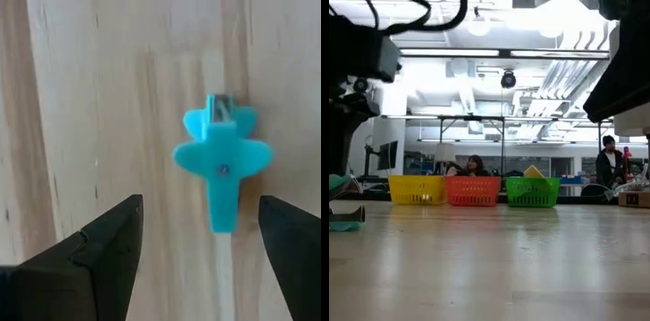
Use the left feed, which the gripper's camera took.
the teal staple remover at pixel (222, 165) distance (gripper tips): 21 millimeters
